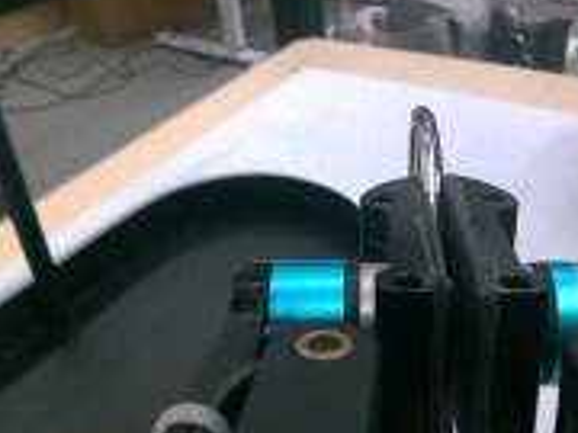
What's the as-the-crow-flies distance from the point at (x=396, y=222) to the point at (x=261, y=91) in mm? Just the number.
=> 588
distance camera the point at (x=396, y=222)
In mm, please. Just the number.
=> 101
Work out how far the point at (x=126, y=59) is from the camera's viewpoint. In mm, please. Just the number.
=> 2549
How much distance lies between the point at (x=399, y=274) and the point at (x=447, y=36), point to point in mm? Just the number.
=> 1971
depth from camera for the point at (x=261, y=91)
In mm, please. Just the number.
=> 675
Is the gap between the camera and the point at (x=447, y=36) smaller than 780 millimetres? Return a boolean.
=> false
